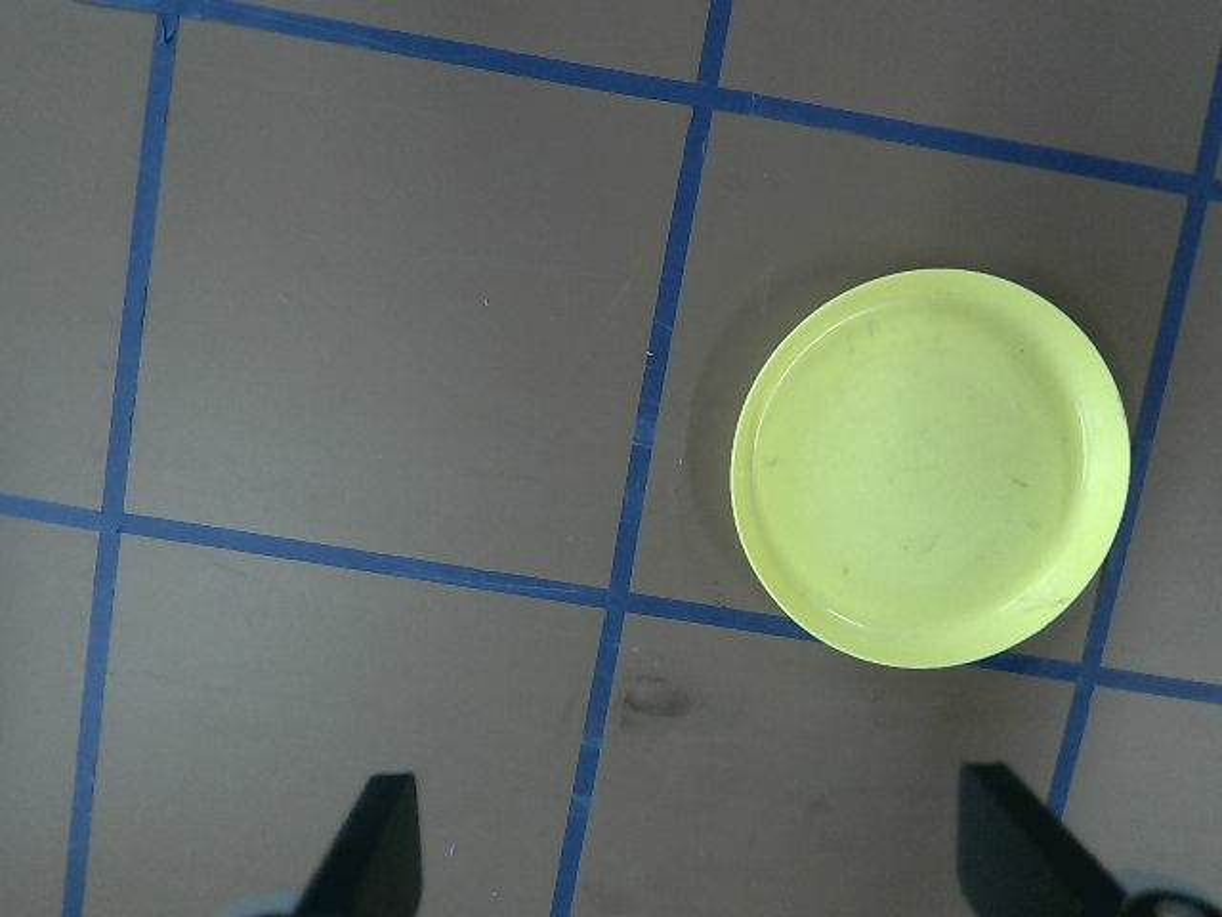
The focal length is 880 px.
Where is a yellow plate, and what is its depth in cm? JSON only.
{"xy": [928, 469], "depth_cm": 41.4}
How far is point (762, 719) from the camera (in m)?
0.433
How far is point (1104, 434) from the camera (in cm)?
40.6
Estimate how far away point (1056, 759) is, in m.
0.438
